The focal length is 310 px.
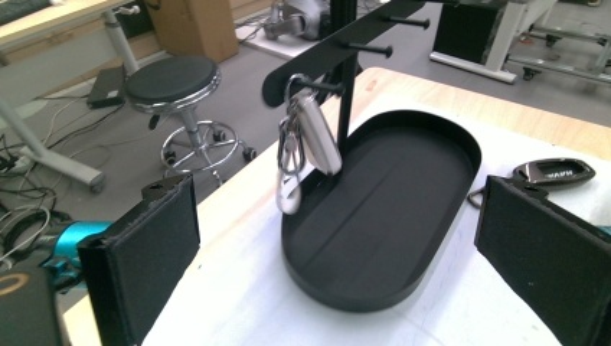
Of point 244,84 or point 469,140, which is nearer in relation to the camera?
point 469,140

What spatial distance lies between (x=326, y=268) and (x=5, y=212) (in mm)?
1475

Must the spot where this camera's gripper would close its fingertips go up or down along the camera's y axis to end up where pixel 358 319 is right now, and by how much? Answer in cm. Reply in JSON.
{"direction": "down", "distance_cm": 12.0}

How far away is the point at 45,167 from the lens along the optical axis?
1.41m

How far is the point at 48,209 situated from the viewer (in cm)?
122.2

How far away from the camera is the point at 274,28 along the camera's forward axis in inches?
84.46

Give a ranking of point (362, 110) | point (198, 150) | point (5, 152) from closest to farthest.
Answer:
point (362, 110) → point (198, 150) → point (5, 152)

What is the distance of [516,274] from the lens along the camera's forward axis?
8.2 centimetres

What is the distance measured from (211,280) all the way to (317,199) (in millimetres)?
143

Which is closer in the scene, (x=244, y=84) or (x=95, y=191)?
(x=95, y=191)

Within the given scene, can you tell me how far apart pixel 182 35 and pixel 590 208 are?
2216 mm

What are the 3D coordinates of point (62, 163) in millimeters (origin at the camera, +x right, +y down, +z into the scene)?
(-1033, -41, 1318)

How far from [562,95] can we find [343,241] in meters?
1.86

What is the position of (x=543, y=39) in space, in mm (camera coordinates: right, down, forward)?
(1555, -872, 2025)

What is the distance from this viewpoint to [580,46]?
192.4cm

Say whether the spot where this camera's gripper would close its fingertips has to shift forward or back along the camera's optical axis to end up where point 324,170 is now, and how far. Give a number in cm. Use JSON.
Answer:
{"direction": "forward", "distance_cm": 13.5}

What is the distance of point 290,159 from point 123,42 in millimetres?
1687

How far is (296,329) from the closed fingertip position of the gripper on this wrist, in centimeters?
20.2

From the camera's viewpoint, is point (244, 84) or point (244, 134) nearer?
point (244, 134)

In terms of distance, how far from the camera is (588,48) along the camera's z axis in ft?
6.26

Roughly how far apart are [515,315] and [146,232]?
31.4 cm

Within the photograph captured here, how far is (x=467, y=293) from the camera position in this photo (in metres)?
0.28

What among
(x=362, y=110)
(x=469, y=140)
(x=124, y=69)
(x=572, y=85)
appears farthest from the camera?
(x=124, y=69)

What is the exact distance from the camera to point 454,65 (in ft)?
6.08

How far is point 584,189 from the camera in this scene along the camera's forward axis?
0.36 m

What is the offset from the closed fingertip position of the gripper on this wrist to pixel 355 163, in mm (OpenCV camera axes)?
(55, -20, 295)

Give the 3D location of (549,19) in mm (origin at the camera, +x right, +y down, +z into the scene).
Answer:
(1698, -1070, 2161)
